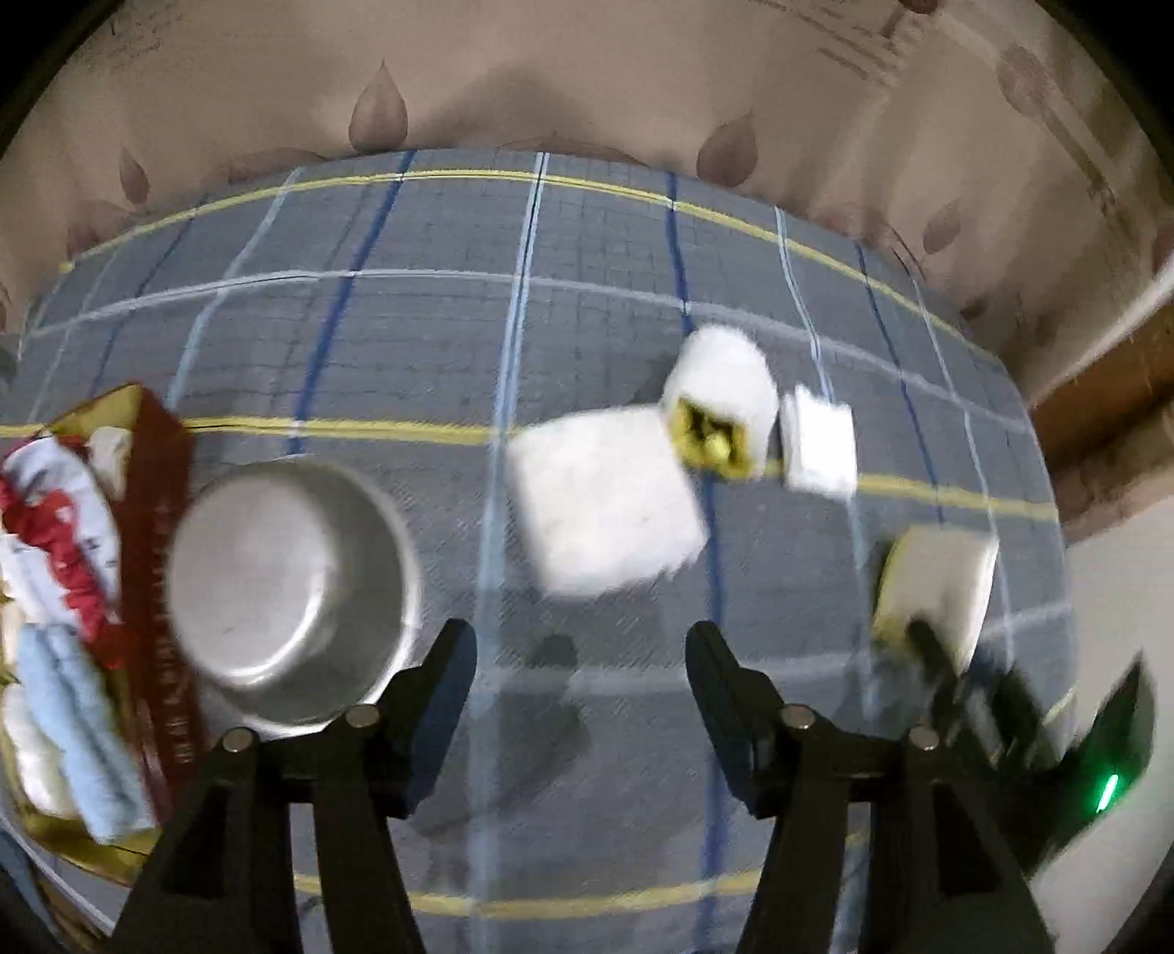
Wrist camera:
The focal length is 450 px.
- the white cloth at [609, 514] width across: 7 centimeters
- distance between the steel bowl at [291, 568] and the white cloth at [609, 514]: 12 centimeters
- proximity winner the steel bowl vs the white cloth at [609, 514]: the steel bowl
